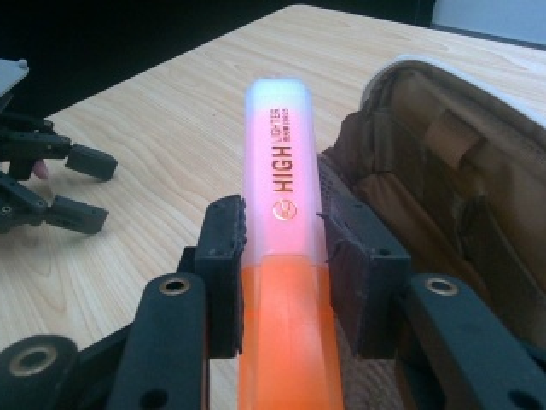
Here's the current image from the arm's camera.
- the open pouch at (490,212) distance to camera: 17 centimetres
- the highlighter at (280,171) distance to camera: 10 centimetres
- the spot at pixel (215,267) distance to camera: 7 centimetres
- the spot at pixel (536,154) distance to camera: 13 centimetres
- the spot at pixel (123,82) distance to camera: 49 centimetres
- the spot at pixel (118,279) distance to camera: 25 centimetres
